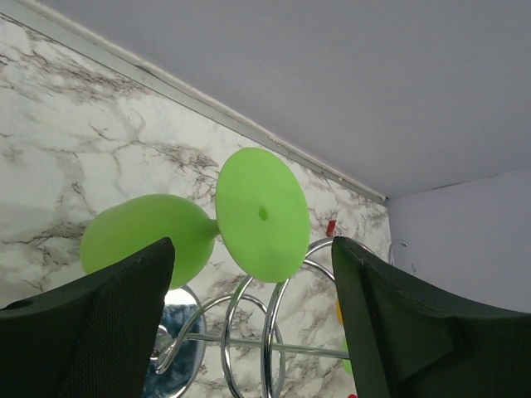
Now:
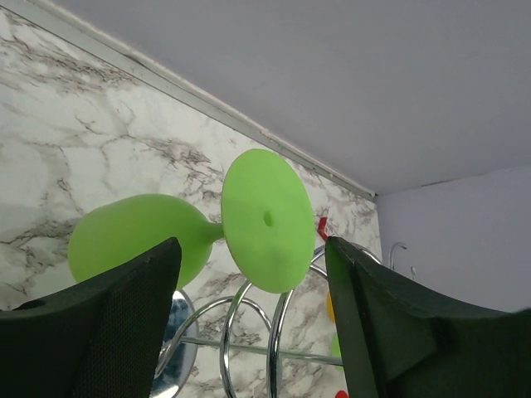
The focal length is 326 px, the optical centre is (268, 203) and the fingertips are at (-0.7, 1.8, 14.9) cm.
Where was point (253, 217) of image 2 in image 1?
[247, 212]
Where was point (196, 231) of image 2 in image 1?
[198, 230]
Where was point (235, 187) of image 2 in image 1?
[228, 183]
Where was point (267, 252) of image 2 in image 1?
[262, 246]
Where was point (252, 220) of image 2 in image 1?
[247, 215]
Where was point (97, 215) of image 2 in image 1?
[106, 215]
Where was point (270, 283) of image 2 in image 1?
[266, 274]
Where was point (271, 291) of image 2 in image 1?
[266, 281]
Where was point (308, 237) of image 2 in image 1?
[303, 232]
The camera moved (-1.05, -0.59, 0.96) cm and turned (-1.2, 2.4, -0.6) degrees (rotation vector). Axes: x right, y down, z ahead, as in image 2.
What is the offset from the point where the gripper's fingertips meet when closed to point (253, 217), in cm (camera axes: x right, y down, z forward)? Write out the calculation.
In image 1: (247, 212)
Lens distortion: small
Corrected for the turn = (247, 212) rotated by (1.2, -2.4, 0.6) degrees = (233, 205)
Shift in x = 233 - 253 = -20 px
Pixels from centre = 233 - 268 = -35 px
Depth = (focal length · move right - pixels from centre · move ahead) / shift = (326 · (-1.05) - (-35) · 0.96) / (-20) = (-342.3 - (-33.6)) / (-20) = -308.7 / (-20) = 15.4 cm
Right of the camera = (x - centre x) · depth / focal length = (253 - 268) · 15.4 / 326 = -0.7 cm
Down from the camera = (y - centre y) · depth / focal length = (217 - 203) · 15.4 / 326 = 0.7 cm
Offset = (right, down, depth) - fingertips = (-0.7, 0.7, 15.4) - (-0.7, 1.8, 14.9) = (0.0, -1.1, 0.5) cm
Between the fingers? maybe
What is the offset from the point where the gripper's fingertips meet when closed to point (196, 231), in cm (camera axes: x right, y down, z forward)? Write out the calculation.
In image 1: (198, 230)
Lens distortion: small
Corrected for the turn = (198, 230) rotated by (1.2, -2.4, 0.6) degrees = (183, 223)
Shift in x = 183 - 196 = -13 px
Pixels from centre = 183 - 268 = -85 px
Depth = (focal length · move right - pixels from centre · move ahead) / shift = (326 · (-1.05) - (-85) · 0.96) / (-13) = (-342.3 - (-81.6)) / (-13) = -260.7 / (-13) = 20.1 cm
Right of the camera = (x - centre x) · depth / focal length = (196 - 268) · 20.1 / 326 = -4.4 cm
Down from the camera = (y - centre y) · depth / focal length = (231 - 203) · 20.1 / 326 = 1.7 cm
Offset = (right, down, depth) - fingertips = (-4.4, 1.7, 20.1) - (-0.7, 1.8, 14.9) = (-3.7, -0.1, 5.2) cm
Between the fingers? no
